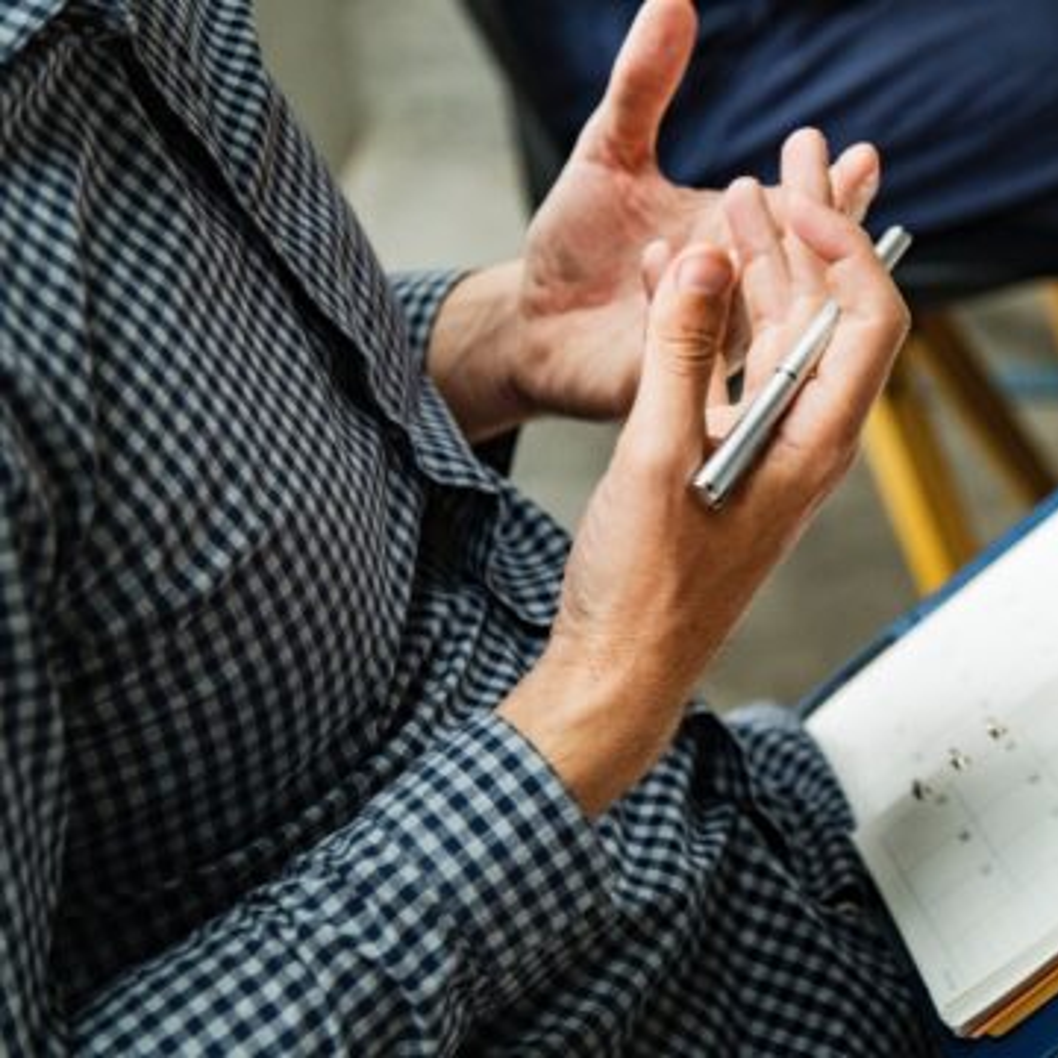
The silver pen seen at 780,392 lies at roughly 1.21 m from the camera.
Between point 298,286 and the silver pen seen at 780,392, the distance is 0.19 m.
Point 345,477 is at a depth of 1.24 m.
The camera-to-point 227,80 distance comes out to 1.29 m.
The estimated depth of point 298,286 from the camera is 1.27 m.
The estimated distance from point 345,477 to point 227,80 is 0.16 m.
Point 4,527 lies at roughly 1.08 m from the camera.
